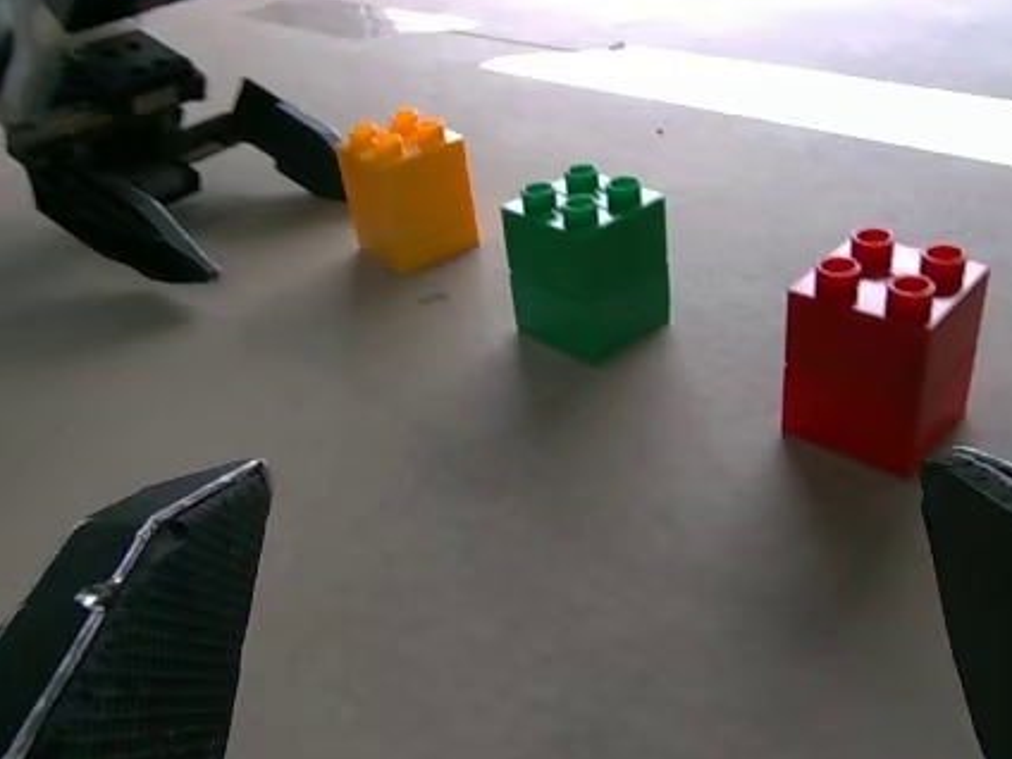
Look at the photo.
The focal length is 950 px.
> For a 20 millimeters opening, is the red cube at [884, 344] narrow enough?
No.
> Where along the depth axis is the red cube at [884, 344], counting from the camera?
8 inches.
